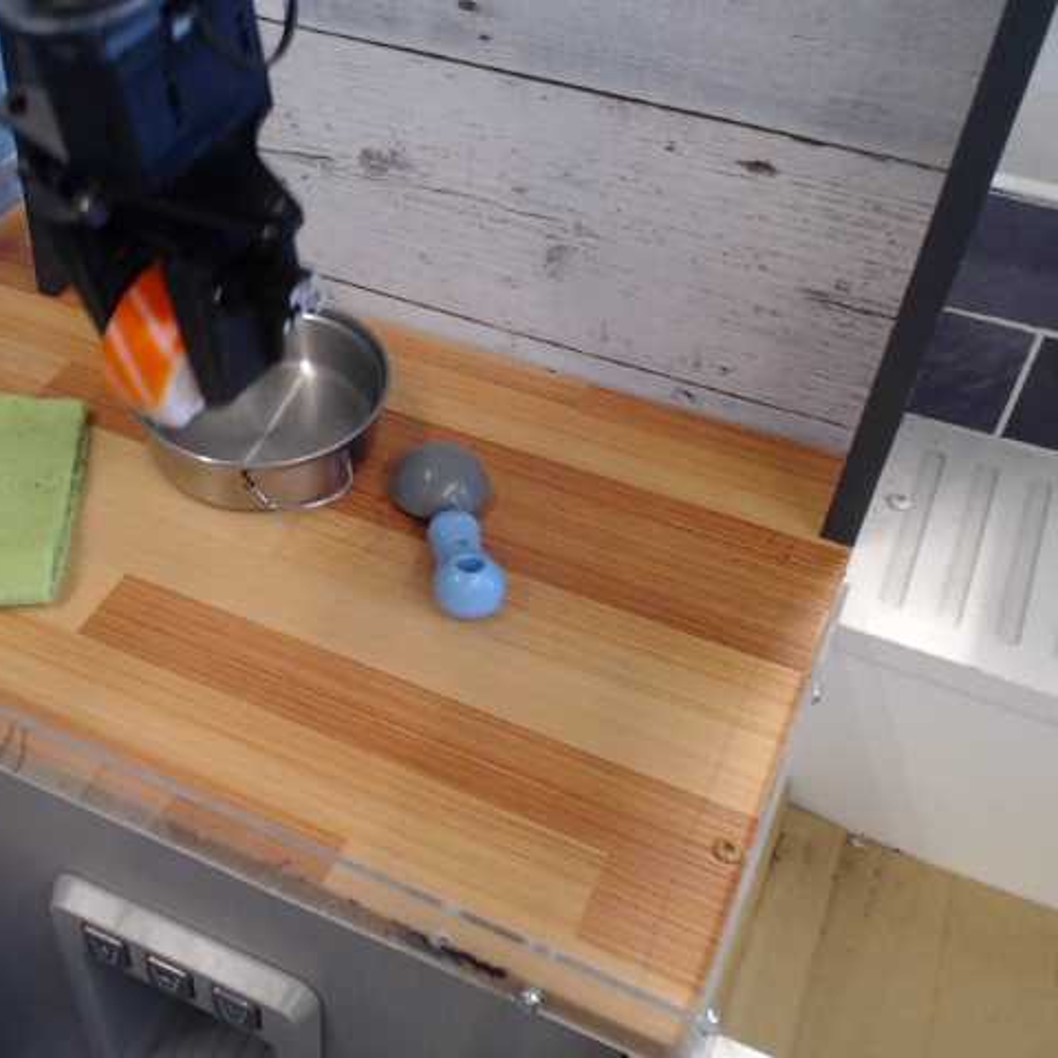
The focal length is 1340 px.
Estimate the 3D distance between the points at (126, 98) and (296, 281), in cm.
5.5
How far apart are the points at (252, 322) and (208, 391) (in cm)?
2.1
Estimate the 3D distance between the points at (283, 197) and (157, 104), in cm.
3.5
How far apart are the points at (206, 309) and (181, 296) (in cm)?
0.8
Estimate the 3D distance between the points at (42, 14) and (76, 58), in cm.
1.5
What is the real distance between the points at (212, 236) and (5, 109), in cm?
7.4
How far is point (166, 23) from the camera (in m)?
0.29
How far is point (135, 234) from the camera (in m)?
0.34
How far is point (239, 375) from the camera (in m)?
0.35
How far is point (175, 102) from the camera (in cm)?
30.7
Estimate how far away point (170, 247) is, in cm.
33.3
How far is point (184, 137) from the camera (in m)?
0.31
